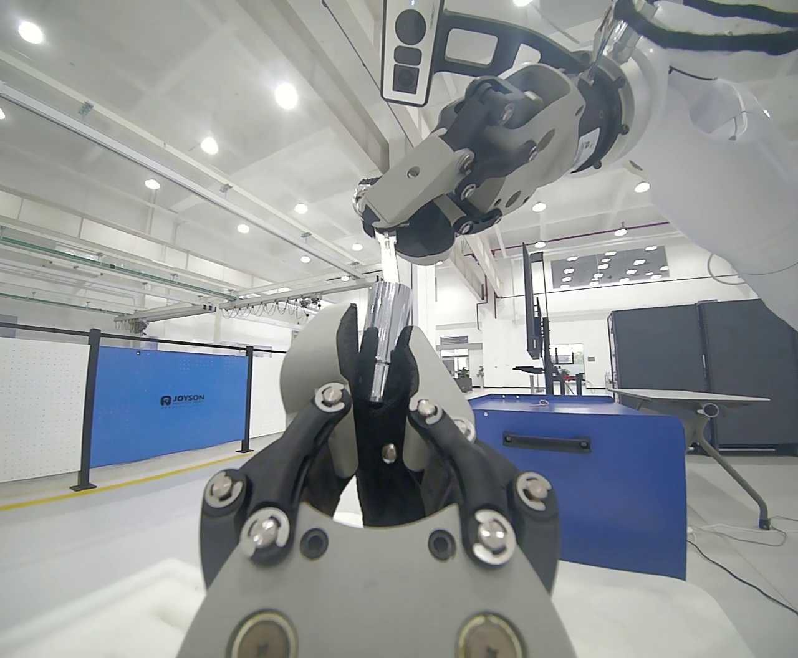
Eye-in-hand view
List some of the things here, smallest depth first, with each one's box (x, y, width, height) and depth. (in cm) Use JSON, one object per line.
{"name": "blue partition panel", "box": [469, 394, 218, 185], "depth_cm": 45.2}
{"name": "grey folding table", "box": [609, 389, 162, 141], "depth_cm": 160.5}
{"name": "blue partition panel", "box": [90, 347, 157, 120], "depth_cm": 253.9}
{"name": "white pegboard panel", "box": [250, 354, 36, 83], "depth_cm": 362.4}

